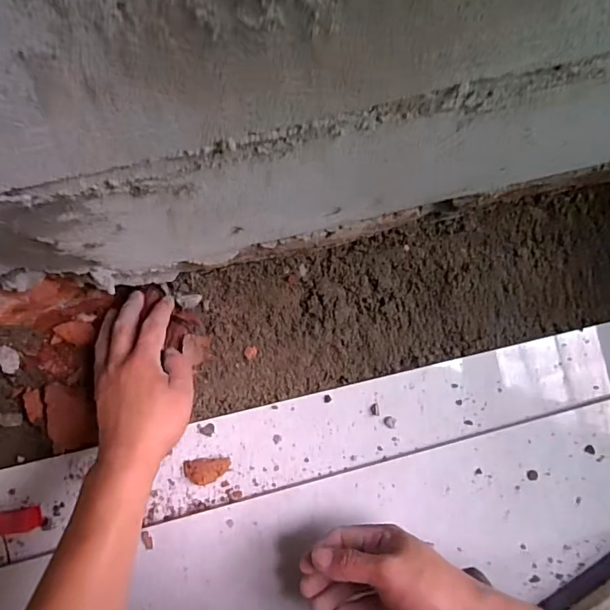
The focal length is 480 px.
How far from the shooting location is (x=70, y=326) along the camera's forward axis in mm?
481

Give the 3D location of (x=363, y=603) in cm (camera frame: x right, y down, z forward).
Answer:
(5.3, 27.4, 42.0)

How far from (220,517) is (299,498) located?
0.269 feet

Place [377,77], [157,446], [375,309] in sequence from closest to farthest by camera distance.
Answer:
[377,77] → [157,446] → [375,309]

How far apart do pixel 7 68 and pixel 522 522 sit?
543 mm

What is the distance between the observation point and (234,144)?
192mm

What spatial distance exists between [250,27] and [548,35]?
0.362 ft

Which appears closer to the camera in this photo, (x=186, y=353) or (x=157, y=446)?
(x=157, y=446)

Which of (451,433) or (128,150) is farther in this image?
(451,433)

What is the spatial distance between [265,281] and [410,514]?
0.276 meters

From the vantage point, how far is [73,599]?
0.998 ft

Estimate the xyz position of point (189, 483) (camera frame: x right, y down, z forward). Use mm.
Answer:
(-119, 185, 473)

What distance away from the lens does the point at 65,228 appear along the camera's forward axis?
0.799ft

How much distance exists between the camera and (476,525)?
18.79 inches

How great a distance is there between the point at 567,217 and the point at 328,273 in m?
0.254

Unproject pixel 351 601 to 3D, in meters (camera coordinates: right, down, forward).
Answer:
(0.042, 0.271, 0.418)

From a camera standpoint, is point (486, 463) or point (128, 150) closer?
point (128, 150)

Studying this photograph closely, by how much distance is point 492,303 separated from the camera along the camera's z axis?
1.651ft

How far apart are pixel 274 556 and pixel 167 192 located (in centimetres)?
38.8

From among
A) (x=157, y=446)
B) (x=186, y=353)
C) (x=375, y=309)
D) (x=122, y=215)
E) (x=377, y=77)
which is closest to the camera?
(x=377, y=77)

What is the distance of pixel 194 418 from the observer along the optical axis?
0.477 m

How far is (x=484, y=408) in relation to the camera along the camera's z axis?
492mm

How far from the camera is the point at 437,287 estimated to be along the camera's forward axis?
19.83 inches
